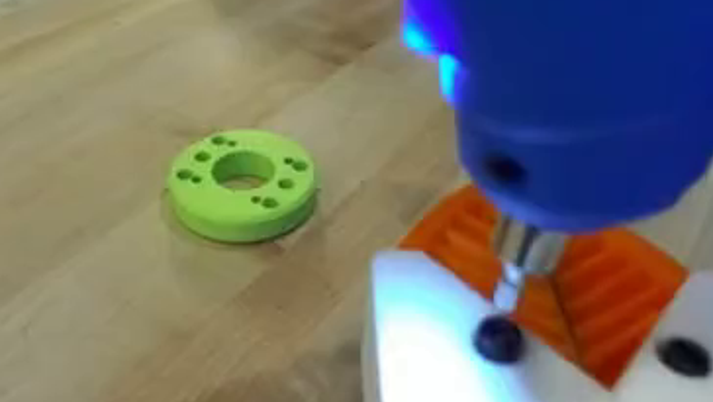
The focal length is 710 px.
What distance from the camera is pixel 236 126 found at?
497 millimetres

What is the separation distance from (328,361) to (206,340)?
0.06 meters

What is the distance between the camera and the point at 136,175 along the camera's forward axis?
0.45 metres

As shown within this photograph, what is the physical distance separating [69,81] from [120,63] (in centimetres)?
4.2

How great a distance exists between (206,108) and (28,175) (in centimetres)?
12.9

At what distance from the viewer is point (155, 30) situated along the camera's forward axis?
59.6cm

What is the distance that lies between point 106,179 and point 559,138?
0.38 m

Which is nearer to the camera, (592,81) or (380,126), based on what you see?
(592,81)

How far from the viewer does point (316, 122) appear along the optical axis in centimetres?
50.5

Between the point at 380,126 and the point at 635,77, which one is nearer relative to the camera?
the point at 635,77

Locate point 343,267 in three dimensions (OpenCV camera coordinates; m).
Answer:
(-0.007, 0.037, 0.398)

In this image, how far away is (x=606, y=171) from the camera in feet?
0.37

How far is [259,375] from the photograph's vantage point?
0.34 metres

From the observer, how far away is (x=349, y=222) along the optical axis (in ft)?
1.40

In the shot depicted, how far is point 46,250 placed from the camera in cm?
39.3

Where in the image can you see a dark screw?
(500,340)

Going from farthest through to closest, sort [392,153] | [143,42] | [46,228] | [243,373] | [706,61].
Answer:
1. [143,42]
2. [392,153]
3. [46,228]
4. [243,373]
5. [706,61]

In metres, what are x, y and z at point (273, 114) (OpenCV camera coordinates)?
(-0.060, -0.062, 0.511)
